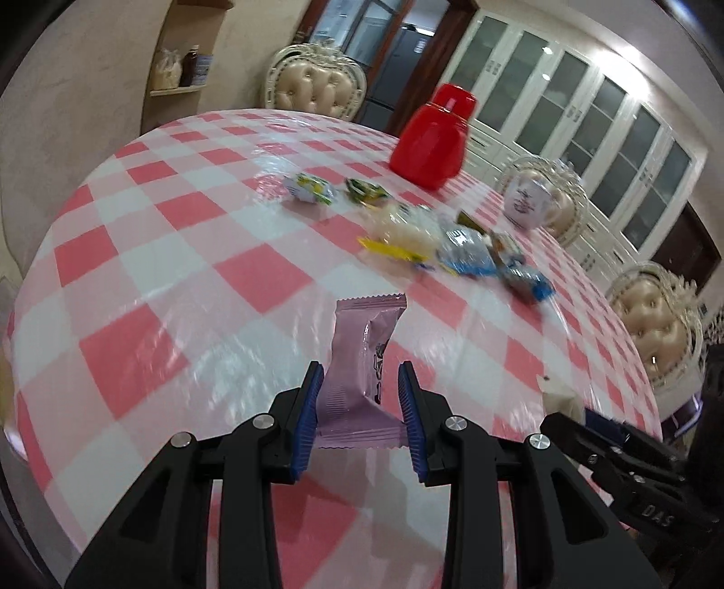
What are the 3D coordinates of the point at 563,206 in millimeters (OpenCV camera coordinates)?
(1009, -471, 1077)

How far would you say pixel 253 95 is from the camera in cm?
98.1

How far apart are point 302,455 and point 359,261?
198 millimetres

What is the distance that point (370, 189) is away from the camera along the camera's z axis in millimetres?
346

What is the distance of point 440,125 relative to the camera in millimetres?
447

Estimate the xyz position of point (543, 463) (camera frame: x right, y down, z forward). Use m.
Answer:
(0.049, 0.044, 0.054)

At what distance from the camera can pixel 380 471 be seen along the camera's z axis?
0.411 feet

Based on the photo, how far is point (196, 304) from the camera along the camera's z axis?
6.00 inches

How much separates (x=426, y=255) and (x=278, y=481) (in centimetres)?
23.1

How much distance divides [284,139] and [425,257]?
38.4 cm

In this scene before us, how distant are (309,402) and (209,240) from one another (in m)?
0.170

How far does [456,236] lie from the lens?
320 mm

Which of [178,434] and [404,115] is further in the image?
[404,115]

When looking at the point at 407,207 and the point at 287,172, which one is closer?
the point at 407,207

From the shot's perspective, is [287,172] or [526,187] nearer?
[287,172]

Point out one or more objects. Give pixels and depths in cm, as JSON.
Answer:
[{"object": "lilac plastic snack packet", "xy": [362, 357], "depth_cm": 10.9}, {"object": "pink-and-white checked tablecloth", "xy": [150, 253], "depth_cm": 16.1}]

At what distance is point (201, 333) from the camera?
0.463 ft

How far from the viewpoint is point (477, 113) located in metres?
1.819
